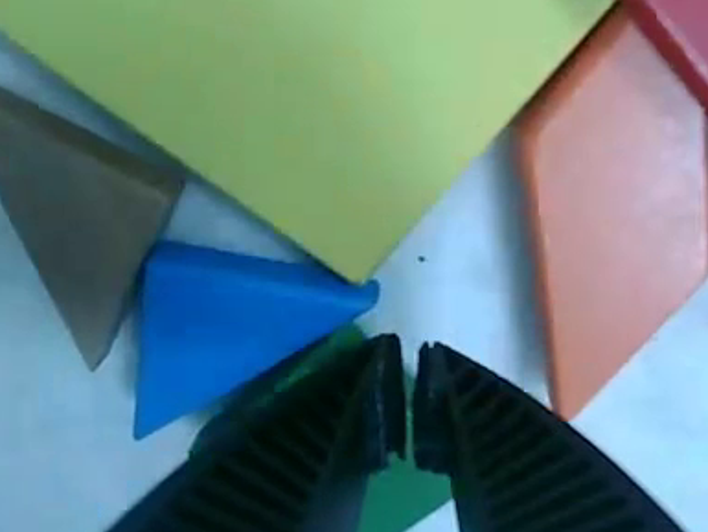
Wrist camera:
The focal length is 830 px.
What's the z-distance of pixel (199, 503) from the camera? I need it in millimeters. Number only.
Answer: 96
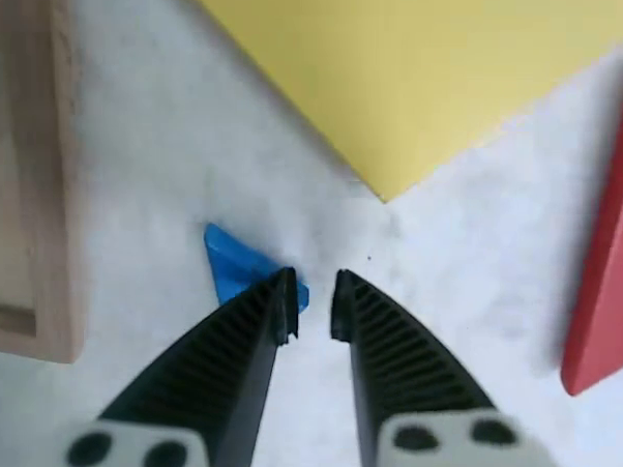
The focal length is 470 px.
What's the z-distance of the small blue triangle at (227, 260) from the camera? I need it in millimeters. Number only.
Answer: 129
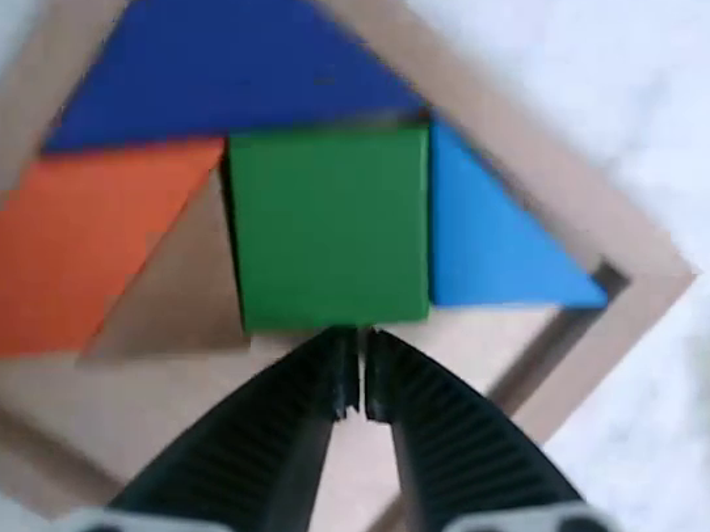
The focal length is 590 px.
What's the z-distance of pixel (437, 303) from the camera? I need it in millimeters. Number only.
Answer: 127
